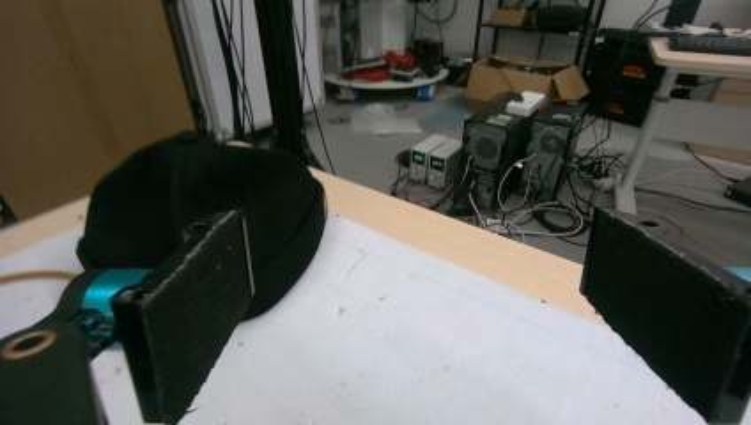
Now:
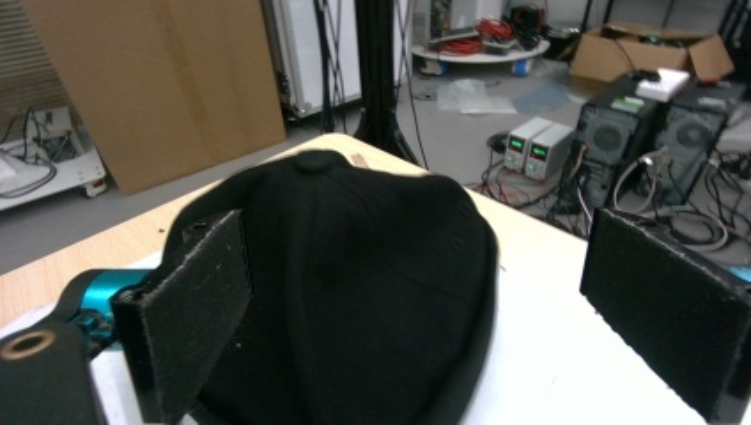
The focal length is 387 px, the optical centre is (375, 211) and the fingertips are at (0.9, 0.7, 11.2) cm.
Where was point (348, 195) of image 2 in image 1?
[210, 155]
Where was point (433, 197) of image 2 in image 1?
[275, 162]
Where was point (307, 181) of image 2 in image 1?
[182, 147]
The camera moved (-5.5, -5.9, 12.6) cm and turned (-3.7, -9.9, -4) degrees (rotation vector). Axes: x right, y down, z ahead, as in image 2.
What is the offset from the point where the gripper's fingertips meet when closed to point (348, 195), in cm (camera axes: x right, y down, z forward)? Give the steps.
Same point in image 1: (210, 155)
Lens distortion: small
Corrected for the turn = (210, 155) rotated by (3.7, 9.9, 4) degrees = (288, 124)
Shift in y = 124 - 195 = -71 px
Pixels from centre = 124 - 211 = -87 px
Depth = (focal length * move down - pixels from centre * move ahead) / shift = (387 * (-5.9) - (-87) * 12.6) / (-71) = (-2283.3 - (-1096.2)) / (-71) = -1187.1 / (-71) = 16.7 cm
Right of the camera = (x - centre x) * depth / focal length = (348 - 375) * 16.7 / 387 = -1.2 cm
Down from the camera = (y - centre y) * depth / focal length = (195 - 211) * 16.7 / 387 = -0.7 cm
From the fingertips = (right, down, depth) - fingertips = (-1.2, -0.7, 16.7) - (0.9, 0.7, 11.2) = (-2.1, -1.4, 5.5) cm
Between the fingers? no
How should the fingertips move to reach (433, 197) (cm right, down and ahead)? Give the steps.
Same point in image 1: (275, 162)
Lens distortion: small
Corrected for the turn = (275, 162) rotated by (3.7, 9.9, 4) degrees = (348, 134)
Shift in x = 348 - 433 = -85 px
Pixels from centre = 348 - 375 = -27 px
Depth = (focal length * move right - pixels from centre * move ahead) / shift = (387 * (-5.5) - (-27) * 12.6) / (-85) = (-2128.5 - (-340.2)) / (-85) = -1788.3 / (-85) = 21.0 cm
Right of the camera = (x - centre x) * depth / focal length = (433 - 375) * 21.0 / 387 = 3.1 cm
Down from the camera = (y - centre y) * depth / focal length = (197 - 211) * 21.0 / 387 = -0.8 cm
From the fingertips = (right, down, depth) - fingertips = (3.1, -0.8, 21.0) - (0.9, 0.7, 11.2) = (2.2, -1.5, 9.8) cm
Between the fingers? no
